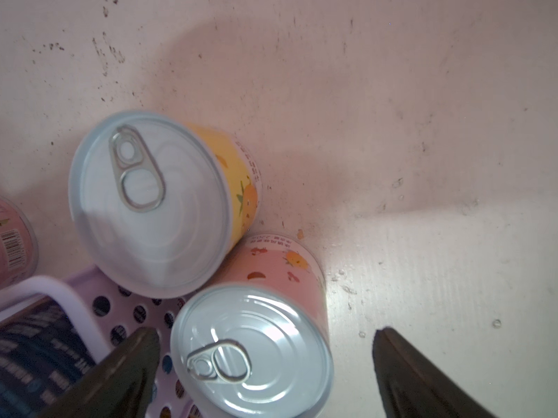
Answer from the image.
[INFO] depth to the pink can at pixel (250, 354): 10.8 cm
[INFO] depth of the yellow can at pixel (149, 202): 10.0 cm
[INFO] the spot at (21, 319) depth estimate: 9.7 cm
